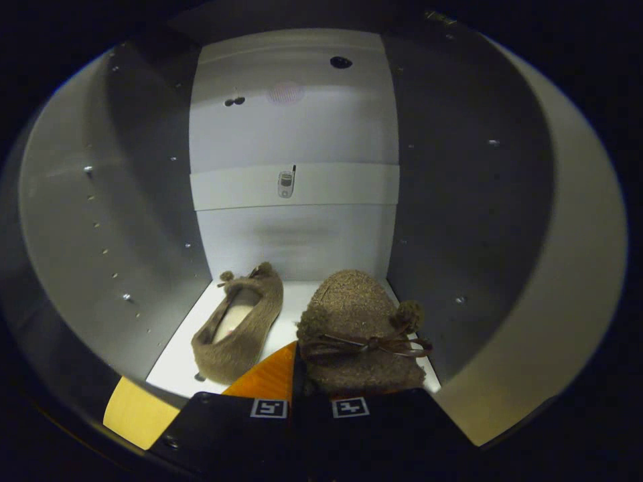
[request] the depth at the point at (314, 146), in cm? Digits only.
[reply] 30.8
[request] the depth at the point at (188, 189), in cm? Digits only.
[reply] 31.3
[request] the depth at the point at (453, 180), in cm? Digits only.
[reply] 18.6
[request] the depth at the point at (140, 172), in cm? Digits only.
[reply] 19.4
